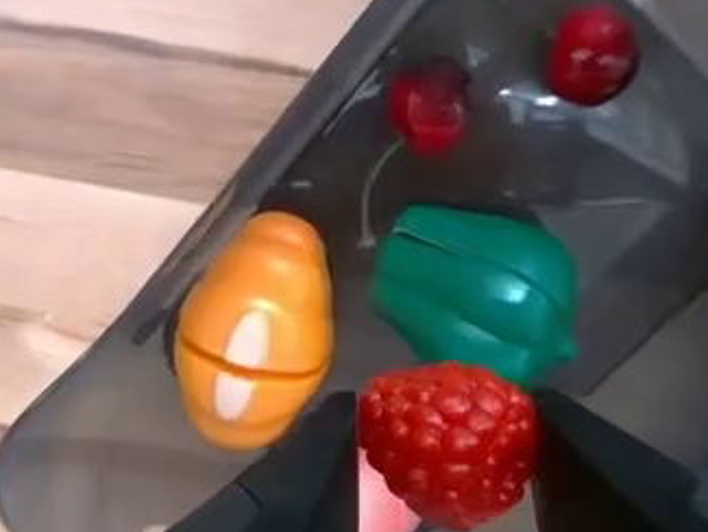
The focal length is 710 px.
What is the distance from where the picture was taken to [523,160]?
0.671 ft

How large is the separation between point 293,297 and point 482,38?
88 millimetres

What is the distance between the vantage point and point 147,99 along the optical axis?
0.205 meters

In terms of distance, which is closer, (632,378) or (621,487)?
(621,487)

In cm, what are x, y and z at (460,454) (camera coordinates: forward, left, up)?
(9.3, -1.4, -2.5)

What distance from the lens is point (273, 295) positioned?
0.190 m

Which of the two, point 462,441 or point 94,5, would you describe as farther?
point 94,5

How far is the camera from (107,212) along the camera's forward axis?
216 millimetres

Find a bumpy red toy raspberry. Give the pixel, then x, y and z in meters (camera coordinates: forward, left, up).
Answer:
[449, 441], at (0.093, -0.013, -0.024)

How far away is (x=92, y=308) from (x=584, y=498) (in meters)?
0.185

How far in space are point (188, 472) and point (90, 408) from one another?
38mm

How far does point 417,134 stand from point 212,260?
72mm

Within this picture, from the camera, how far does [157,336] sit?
0.222 m

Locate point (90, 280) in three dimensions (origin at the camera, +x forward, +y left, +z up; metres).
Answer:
(0.224, 0.082, -0.005)

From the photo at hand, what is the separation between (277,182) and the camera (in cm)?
20.9

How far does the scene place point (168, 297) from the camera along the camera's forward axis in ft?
0.716

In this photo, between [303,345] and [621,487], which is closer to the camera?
[621,487]

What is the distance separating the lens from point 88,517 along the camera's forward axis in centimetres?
16.9

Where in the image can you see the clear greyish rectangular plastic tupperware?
(700, 149)

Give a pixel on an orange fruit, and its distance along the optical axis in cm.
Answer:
[253, 328], 18.8 cm
